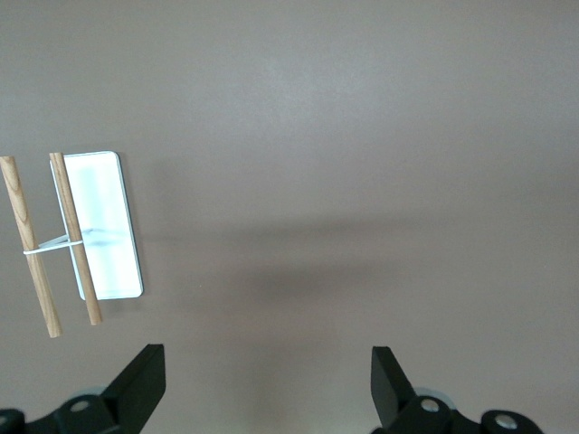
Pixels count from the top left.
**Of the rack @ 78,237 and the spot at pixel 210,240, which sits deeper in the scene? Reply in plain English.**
The spot at pixel 210,240 is the more distant one.

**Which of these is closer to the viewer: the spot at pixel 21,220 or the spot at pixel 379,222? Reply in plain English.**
The spot at pixel 21,220.

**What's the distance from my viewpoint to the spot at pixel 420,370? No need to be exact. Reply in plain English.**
Around 60 centimeters.

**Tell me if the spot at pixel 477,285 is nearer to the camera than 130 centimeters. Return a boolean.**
True

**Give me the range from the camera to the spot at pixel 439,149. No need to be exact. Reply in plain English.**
Around 52 centimeters.

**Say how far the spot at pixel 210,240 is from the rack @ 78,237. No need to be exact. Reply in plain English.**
18 centimeters or so.

